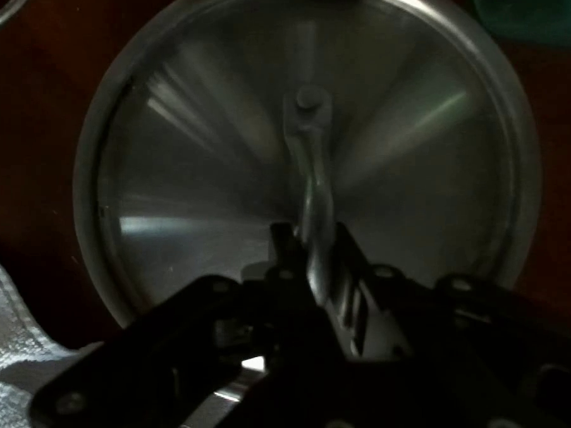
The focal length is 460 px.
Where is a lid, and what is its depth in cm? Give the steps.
Position in the image: (185, 191)
Edges: (76, 161), (529, 113)
Size in pixels = √((529 - 76)² + (161 - 113)²) = 456 px
Real size ≈ 17.8 cm
Depth = focal length × real size / size in pixels = 460 × 17.8 / 456 = 18.0 cm
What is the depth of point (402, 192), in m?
0.189
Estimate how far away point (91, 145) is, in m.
0.186
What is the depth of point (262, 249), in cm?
19.2
